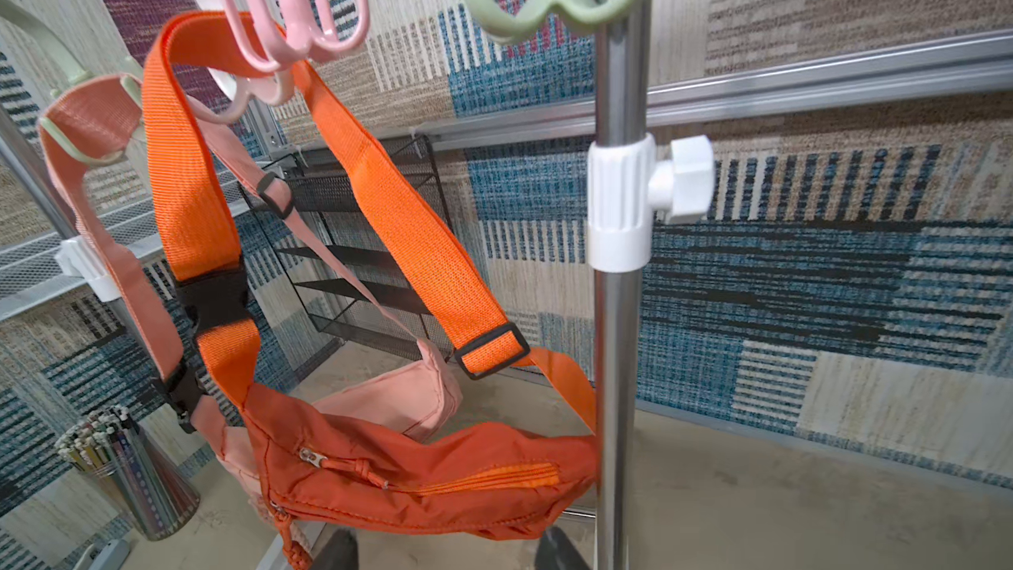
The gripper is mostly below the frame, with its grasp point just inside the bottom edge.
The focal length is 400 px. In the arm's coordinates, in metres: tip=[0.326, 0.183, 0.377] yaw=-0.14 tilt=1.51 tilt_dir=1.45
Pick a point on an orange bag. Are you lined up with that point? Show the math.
Orange bag: pixel (427, 481)
Where the gripper would land, going straight down: below the picture
Gap right in the picture ≈ -0.059 m
Gap up in the picture ≈ 0.167 m
Picture right, in the arm's axes = (cos(yaw), sin(yaw)) = (cos(-0.14), sin(-0.14)) = (0.990, -0.140)
Picture up, in the arm's axes = (-sin(yaw), cos(yaw)) = (0.140, 0.990)
Move = gap right · picture right + gap up · picture up = -0.059 · (0.990, -0.140) + 0.167 · (0.140, 0.990) = (-0.035, 0.174) m
Target = tip + move = (0.326, 0.183) + (-0.035, 0.174) = (0.291, 0.357) m
Distance to move = √((-0.035)² + 0.174²) = 0.177 m
Lined up (within 0.02 m)? 0.177 ≥ 0.02, so no
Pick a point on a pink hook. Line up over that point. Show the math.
Pink hook: pixel (293, 13)
Where the gripper would land, going straight down: below the picture
Gap right in the picture ≈ -0.040 m
Gap up in the picture ≈ 0.156 m
Picture right, in the arm's axes = (cos(yaw), sin(yaw)) = (cos(-0.14), sin(-0.14)) = (0.990, -0.140)
Picture up, in the arm's axes = (-sin(yaw), cos(yaw)) = (0.140, 0.990)
Move = gap right · picture right + gap up · picture up = -0.040 · (0.990, -0.140) + 0.156 · (0.140, 0.990) = (-0.018, 0.160) m
Target = tip + move = (0.326, 0.183) + (-0.018, 0.160) = (0.308, 0.343) m
Distance to move = √((-0.018)² + 0.160²) = 0.161 m
Lined up already (within 0.02 m)? 0.161 ≥ 0.02, so no
